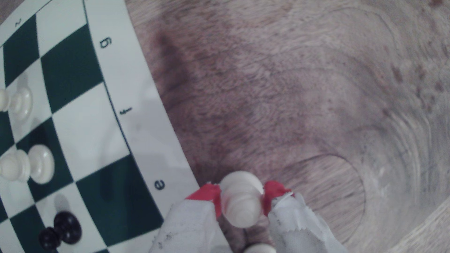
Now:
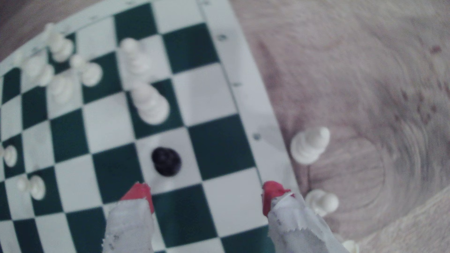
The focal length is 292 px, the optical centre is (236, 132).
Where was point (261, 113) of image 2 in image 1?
[160, 149]
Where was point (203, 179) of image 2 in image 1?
[107, 245]
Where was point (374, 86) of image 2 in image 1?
[348, 65]
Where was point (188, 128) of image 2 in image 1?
[76, 184]
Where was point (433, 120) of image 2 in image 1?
[439, 103]
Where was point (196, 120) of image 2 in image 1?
[84, 173]
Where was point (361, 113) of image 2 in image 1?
[327, 117]
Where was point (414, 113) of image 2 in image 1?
[412, 98]
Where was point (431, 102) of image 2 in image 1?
[435, 78]
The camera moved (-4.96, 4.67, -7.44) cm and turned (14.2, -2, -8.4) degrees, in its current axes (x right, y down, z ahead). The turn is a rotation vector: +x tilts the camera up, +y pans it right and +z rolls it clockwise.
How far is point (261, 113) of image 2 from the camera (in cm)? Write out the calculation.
Same point in image 1: (160, 149)
Lens distortion: small
Without the rotation = (160, 149) rotated by (-14.2, 2, 8.4) degrees = (161, 212)
Shift in x = 161 - 261 = -100 px
Pixels from centre = 161 - 236 = -75 px
Depth = (focal length * move right - pixels from centre * move ahead) / shift = (292 * (-4.96) - (-75) * (-7.44)) / (-100) = (-1448.32 - 558) / (-100) = -2006.32 / (-100) = 20.1 cm
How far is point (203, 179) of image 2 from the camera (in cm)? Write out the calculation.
Same point in image 1: (107, 245)
Lens distortion: too large to triangulate
Depth ~ 18.5 cm
